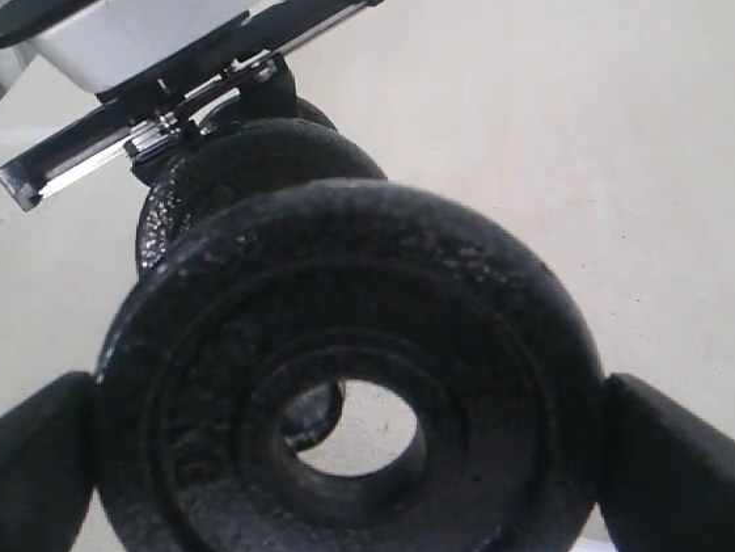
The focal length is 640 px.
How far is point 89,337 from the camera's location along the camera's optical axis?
35.5cm

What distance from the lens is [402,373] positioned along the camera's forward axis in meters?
0.110

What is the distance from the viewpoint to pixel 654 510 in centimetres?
10.0

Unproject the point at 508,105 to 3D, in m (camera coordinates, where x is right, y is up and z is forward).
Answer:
(0.113, 0.136, 0.512)

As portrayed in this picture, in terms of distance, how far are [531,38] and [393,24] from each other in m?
0.131

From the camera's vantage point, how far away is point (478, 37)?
0.597 m

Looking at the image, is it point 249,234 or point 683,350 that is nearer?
point 249,234

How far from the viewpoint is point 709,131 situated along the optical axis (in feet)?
1.586

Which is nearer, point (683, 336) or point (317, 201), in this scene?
point (317, 201)

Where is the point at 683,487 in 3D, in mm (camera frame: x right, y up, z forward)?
(44, -29, 93)

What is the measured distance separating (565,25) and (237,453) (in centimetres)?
60.1

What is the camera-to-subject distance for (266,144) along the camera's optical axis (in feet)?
0.659

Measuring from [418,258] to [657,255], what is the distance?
332 millimetres

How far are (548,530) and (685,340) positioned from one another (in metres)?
0.269

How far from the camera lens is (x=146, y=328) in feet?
0.346

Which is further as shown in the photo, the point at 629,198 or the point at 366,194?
the point at 629,198

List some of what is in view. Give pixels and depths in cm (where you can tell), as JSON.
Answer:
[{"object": "plate", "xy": [201, 391], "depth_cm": 11.1}, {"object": "dumbbell bar", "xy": [313, 416]}]

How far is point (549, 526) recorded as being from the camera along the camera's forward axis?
0.117 metres
